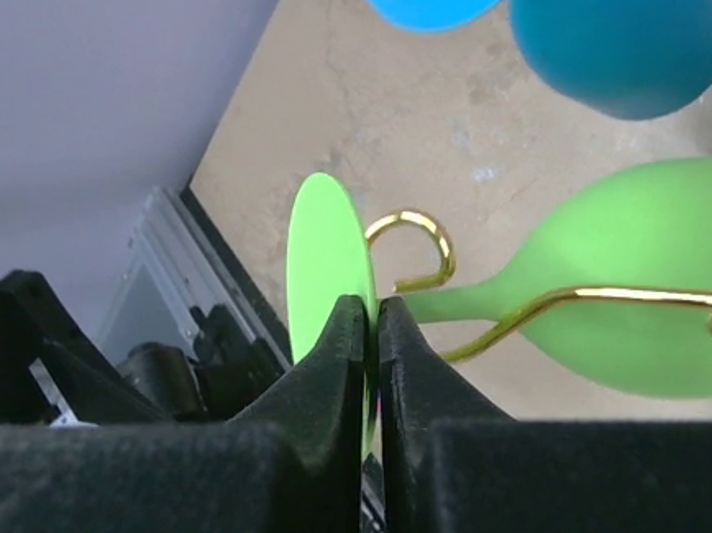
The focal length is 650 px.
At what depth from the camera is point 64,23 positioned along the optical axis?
1.987 feet

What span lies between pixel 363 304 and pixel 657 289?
77mm

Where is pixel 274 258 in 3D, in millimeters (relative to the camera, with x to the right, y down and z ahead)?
(-82, -9, 661)

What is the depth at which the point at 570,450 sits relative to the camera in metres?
0.034

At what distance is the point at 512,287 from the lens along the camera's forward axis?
0.585 ft

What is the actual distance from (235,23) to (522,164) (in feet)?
1.300

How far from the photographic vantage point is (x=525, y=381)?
1.524 ft

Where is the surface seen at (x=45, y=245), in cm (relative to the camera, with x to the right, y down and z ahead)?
(-36.5, -2.5, 76.4)

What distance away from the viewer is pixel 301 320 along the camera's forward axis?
0.613 ft

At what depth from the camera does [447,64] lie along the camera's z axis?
51.5 cm

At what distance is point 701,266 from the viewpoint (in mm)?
161

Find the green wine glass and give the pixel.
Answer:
(630,317)

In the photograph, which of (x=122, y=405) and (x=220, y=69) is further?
(x=220, y=69)

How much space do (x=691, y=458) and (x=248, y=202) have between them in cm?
67.7

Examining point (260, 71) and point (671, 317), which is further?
point (260, 71)

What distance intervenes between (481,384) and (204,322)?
1.158 feet

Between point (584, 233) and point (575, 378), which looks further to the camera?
point (575, 378)

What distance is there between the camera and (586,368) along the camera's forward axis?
0.577 feet
